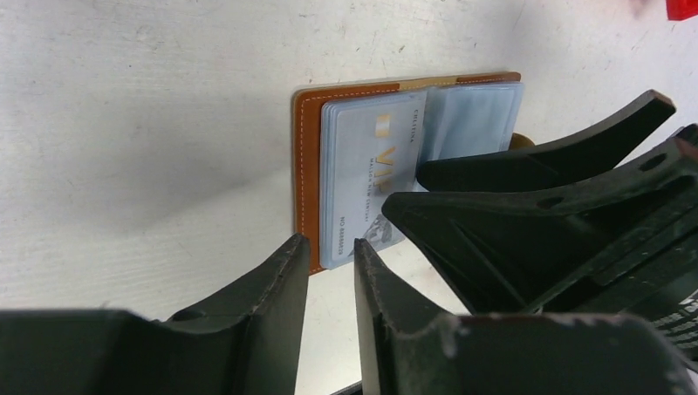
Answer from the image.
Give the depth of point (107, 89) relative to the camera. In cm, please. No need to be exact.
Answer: Close to 13 cm.
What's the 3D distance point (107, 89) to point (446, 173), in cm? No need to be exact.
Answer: Estimated: 17 cm.
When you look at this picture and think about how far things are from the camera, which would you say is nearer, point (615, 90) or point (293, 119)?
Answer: Closer: point (293, 119)
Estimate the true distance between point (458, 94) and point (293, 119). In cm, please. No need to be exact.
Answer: Looks like 10 cm.
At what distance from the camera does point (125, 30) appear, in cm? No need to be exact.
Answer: 12 cm, roughly.
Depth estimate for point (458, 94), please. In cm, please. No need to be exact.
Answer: 21 cm from the camera.
